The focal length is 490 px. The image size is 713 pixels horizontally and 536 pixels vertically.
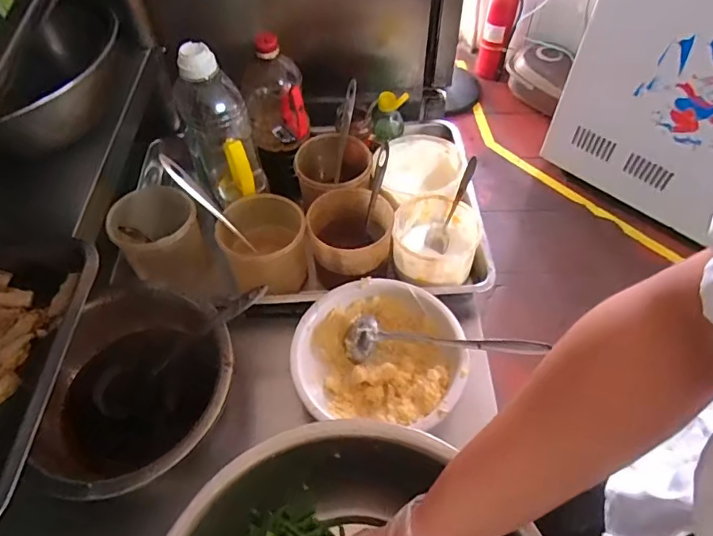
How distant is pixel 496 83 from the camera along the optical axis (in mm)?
2709

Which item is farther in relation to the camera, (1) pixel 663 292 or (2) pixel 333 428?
(2) pixel 333 428

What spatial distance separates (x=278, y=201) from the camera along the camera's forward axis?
2.477 feet

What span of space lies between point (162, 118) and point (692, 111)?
1624 millimetres

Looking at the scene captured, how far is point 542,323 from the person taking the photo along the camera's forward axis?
5.263 feet

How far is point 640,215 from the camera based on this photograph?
1981 mm

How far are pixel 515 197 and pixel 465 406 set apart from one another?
5.116 ft

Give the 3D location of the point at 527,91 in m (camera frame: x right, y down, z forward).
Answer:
(0.851, -0.878, 2.448)

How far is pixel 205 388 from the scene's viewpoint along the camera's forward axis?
70.6 cm

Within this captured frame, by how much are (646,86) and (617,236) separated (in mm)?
562

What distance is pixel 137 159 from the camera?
94.9 cm

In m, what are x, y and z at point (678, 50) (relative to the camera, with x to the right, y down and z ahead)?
(1.034, -0.698, 1.577)

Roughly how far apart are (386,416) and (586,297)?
4.246ft

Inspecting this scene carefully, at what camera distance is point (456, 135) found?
3.000 feet

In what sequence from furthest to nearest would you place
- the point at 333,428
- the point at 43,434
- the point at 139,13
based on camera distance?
1. the point at 139,13
2. the point at 43,434
3. the point at 333,428

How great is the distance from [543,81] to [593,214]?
78.1cm

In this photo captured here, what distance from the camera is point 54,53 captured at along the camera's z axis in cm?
71.5

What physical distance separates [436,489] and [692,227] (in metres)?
1.928

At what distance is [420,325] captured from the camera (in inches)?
27.89

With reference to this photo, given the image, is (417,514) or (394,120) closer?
(417,514)

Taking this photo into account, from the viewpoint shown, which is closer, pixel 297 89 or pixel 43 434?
pixel 43 434

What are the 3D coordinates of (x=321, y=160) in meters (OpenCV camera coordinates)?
(-0.063, -0.191, 0.873)

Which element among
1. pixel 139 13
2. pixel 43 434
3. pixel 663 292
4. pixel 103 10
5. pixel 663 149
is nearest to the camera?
pixel 663 292
